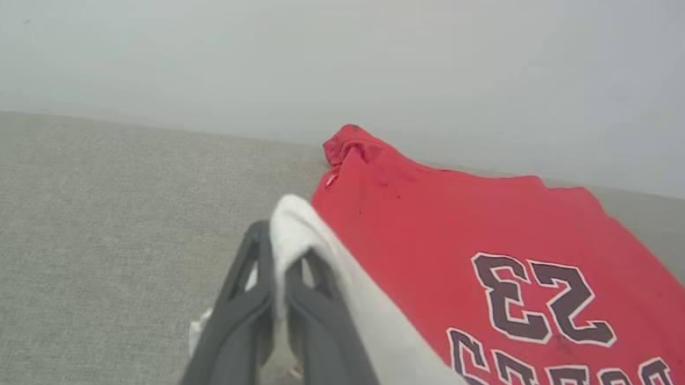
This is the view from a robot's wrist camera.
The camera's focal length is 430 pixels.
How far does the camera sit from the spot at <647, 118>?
About 70.4 cm.

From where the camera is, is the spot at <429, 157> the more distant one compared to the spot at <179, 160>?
Yes.

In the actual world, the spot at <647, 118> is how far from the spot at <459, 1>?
About 37.2 cm.

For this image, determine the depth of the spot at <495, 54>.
About 62.4 cm.

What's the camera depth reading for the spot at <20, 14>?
About 52.8 cm.

